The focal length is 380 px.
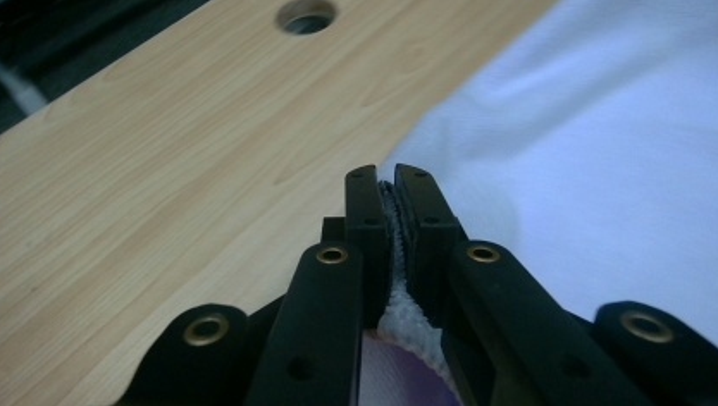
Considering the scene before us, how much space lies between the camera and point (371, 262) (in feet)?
0.28

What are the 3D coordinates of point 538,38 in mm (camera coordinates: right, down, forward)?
(117, -107, 242)

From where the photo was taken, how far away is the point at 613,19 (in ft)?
0.81

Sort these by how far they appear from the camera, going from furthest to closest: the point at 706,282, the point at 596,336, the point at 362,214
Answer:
the point at 706,282 → the point at 362,214 → the point at 596,336

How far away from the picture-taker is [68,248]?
0.20 meters

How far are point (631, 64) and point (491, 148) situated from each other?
11.3cm

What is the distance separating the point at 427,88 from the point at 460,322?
19.5 cm

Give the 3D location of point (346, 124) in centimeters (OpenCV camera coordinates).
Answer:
(-0.8, -4.9, 23.4)

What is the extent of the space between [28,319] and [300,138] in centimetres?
16.8

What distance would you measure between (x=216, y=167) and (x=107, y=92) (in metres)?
0.12

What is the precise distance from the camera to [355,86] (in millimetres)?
250

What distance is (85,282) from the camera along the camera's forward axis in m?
0.19

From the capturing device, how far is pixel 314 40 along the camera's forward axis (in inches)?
10.93

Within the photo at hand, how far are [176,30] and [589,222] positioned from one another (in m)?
0.32

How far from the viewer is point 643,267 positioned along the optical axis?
0.574 feet

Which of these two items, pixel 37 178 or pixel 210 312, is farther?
pixel 37 178

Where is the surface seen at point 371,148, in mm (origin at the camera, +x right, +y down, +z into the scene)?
(7, -32, 222)

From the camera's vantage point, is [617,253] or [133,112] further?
[133,112]

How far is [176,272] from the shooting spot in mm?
193

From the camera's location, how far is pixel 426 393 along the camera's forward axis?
6.08 inches

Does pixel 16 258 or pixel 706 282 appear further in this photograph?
pixel 16 258

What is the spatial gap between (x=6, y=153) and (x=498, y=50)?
13.24 inches

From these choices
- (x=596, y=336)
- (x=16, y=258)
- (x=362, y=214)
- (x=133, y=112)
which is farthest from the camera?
(x=133, y=112)
